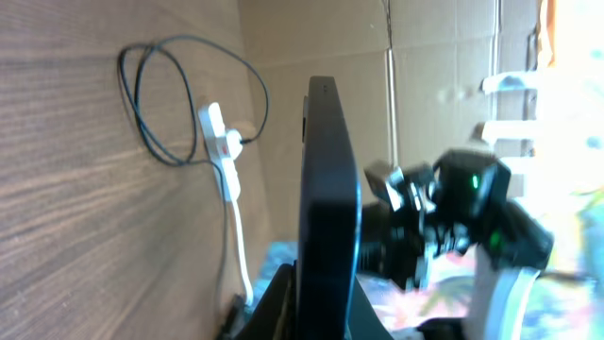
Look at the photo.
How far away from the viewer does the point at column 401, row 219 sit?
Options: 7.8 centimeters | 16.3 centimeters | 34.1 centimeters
34.1 centimeters

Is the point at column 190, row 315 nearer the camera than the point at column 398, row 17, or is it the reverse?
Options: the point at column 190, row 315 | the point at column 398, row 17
the point at column 190, row 315

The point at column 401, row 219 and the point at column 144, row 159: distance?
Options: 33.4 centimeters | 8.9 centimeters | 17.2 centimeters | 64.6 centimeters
33.4 centimeters

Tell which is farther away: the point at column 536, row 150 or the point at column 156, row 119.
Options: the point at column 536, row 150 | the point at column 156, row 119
the point at column 536, row 150

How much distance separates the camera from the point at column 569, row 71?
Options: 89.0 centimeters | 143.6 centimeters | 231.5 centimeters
89.0 centimeters

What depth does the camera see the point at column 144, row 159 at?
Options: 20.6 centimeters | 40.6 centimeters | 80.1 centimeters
40.6 centimeters

